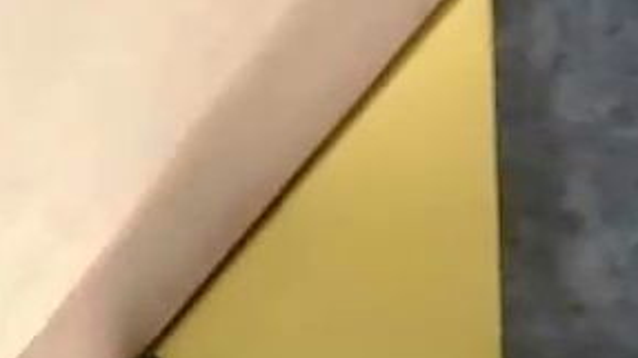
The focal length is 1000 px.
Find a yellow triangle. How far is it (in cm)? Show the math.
Location: (390, 341)
Endpoints: (165, 338), (500, 330)
Size in the image = √((500 - 165)² + (338 - 330)²) = 335 px
Actual size ≈ 4.0 cm
Depth = focal length · actual size / size in the image = 1000 · 4.0 / 335 = 11.9 cm
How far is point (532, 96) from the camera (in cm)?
11.5
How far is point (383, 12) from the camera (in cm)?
10.4
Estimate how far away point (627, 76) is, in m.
0.115
